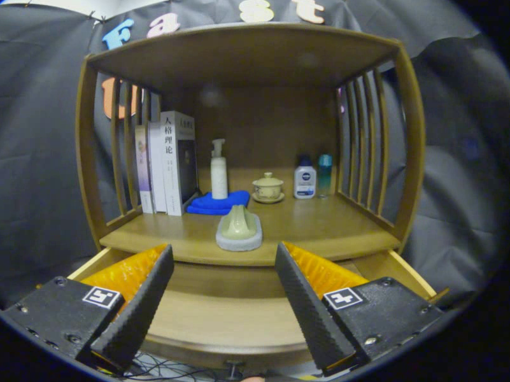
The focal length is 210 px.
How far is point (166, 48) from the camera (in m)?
0.294
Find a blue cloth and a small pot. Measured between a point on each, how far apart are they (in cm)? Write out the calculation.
Blue cloth: at (205, 205), depth ≈ 47.5 cm
Small pot: at (267, 184), depth ≈ 51.5 cm
Difference in the image plane ≈ 16.2 cm
Depth difference = 51.5 - 47.5 = 4.0 cm
Straight-line distance = √(difference in the image plane² + depth difference²) = √(16.2² + 4.0²) = 16.7 cm
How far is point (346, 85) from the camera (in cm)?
44.4
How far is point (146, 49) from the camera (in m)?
0.288
